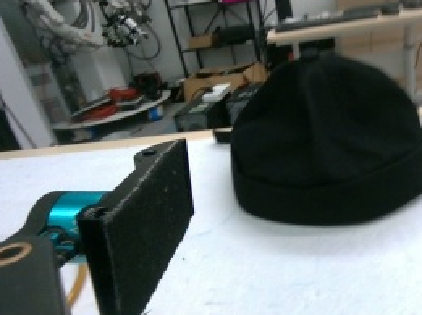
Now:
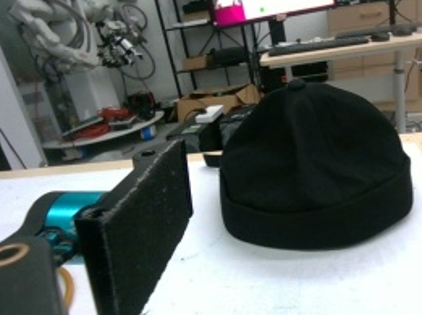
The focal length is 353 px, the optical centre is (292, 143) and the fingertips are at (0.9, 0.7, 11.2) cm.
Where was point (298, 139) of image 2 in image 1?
[312, 113]
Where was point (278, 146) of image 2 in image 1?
[291, 120]
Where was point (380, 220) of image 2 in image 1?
[400, 195]
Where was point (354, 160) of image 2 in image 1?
[371, 134]
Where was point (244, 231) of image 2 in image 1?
[258, 207]
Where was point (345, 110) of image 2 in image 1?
[360, 82]
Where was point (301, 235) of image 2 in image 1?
[317, 210]
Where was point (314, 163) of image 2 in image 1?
[329, 138]
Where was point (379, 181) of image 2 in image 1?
[397, 155]
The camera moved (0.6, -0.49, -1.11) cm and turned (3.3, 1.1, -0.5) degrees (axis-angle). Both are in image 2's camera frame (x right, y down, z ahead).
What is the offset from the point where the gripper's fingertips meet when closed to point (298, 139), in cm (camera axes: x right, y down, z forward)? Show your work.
Same point in image 1: (312, 113)
Lens distortion: small
Without the rotation = (312, 113) rotated by (-3.3, -1.1, 0.5) degrees = (305, 134)
Parallax in x = 305 - 298 = 7 px, too small to triangulate
Depth by eye ≈ 28.9 cm
Right of the camera = (x - centre x) · depth / focal length = (298 - 292) · 28.9 / 353 = 0.5 cm
Down from the camera = (y - centre y) · depth / focal length = (139 - 143) · 28.9 / 353 = -0.3 cm
Offset = (right, down, depth) - fingertips = (0.5, -0.3, 28.9) - (0.9, 0.7, 11.2) = (-0.4, -1.0, 17.7) cm
Between the fingers? no
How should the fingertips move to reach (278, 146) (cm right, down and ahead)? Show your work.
Same point in image 1: (291, 120)
Lens distortion: small
Without the rotation = (291, 120) rotated by (-3.3, -1.1, 0.5) degrees = (284, 140)
Parallax in x = 284 - 278 = 6 px, too small to triangulate
Depth by eye ≈ 30.6 cm
Right of the camera = (x - centre x) · depth / focal length = (278 - 292) · 30.6 / 353 = -1.2 cm
Down from the camera = (y - centre y) · depth / focal length = (146 - 143) · 30.6 / 353 = 0.3 cm
Offset = (right, down, depth) - fingertips = (-1.2, 0.3, 30.6) - (0.9, 0.7, 11.2) = (-2.1, -0.4, 19.4) cm
Between the fingers? no
